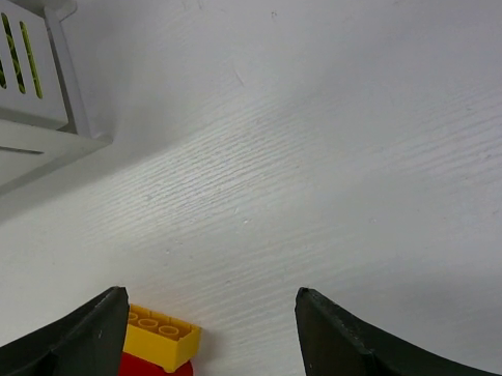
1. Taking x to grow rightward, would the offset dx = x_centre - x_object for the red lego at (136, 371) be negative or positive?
Positive
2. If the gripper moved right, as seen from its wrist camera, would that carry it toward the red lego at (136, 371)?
No
